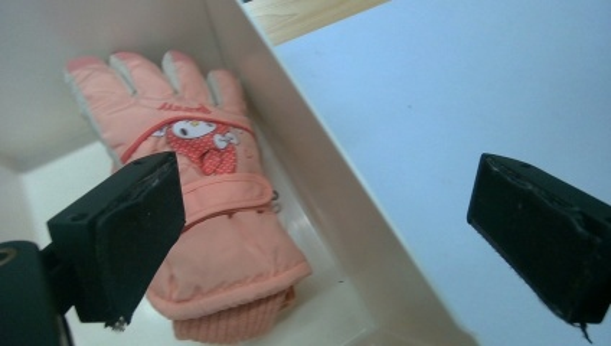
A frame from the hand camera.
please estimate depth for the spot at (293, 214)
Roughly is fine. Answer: approximately 26cm
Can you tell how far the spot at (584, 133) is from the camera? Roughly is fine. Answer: approximately 30cm
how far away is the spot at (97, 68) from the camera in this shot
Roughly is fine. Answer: approximately 21cm
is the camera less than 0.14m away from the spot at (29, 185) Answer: no
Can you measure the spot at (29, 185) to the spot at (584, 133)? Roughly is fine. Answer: approximately 51cm
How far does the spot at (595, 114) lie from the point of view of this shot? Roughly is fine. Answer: approximately 31cm
